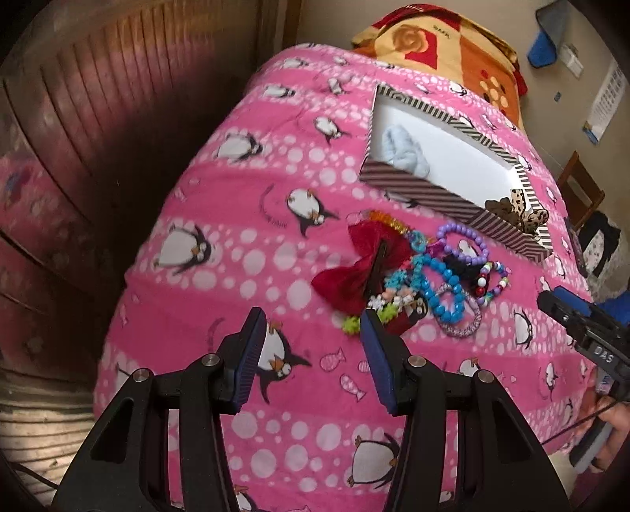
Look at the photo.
<question>quick check: the spot at (420, 97) or the spot at (410, 343) closer to cam?
[1] the spot at (410, 343)
[2] the spot at (420, 97)</question>
<answer>1</answer>
<question>Is the spot at (169, 216) out past 100 millimeters from the camera?
[1] Yes
[2] No</question>
<answer>1</answer>
<question>I'd like the distance from the camera to the spot at (364, 179).
[1] 249 millimeters
[2] 575 millimeters
[3] 378 millimeters
[4] 164 millimeters</question>
<answer>1</answer>
<question>camera to the spot at (308, 183) distance pls
[1] 145 millimeters
[2] 239 millimeters</question>
<answer>2</answer>
<question>For this image, determine the depth of the spot at (397, 153).
[1] 228 millimeters
[2] 325 millimeters
[3] 160 millimeters</question>
<answer>1</answer>
